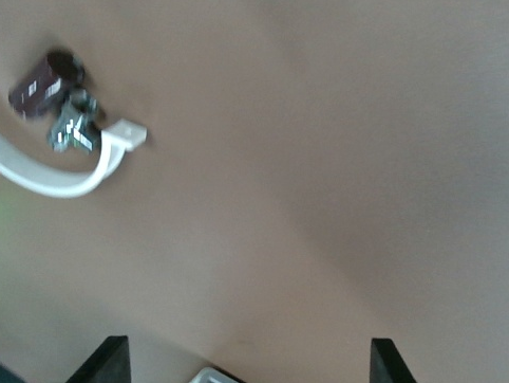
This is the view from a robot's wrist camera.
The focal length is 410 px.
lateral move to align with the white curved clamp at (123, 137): 4.2 inches to the left
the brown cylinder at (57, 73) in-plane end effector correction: 5.8 inches to the left and 5.7 inches up
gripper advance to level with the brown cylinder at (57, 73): 5.5 inches
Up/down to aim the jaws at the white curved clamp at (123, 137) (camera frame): up
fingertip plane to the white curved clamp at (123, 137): 6.3 inches
